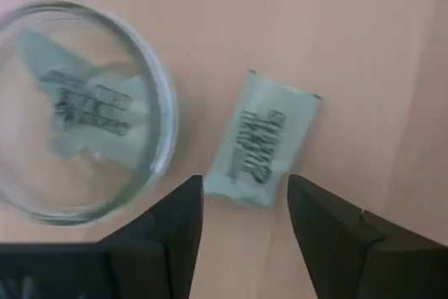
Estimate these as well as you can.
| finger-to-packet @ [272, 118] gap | 1.5 inches |
